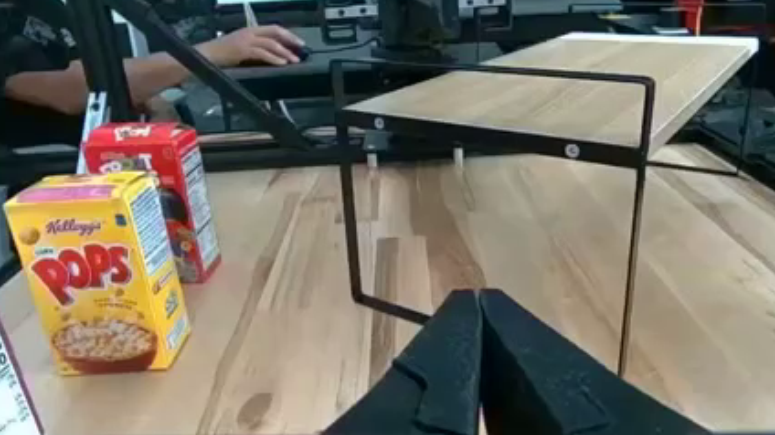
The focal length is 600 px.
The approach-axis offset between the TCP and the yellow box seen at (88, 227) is 8.7 inches.
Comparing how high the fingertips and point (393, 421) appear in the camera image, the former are higher.
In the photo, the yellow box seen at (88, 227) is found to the left of the gripper.
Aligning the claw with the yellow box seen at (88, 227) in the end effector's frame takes 8.1 inches to the left and 2.9 inches down.
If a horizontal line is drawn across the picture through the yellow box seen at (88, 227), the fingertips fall below it.
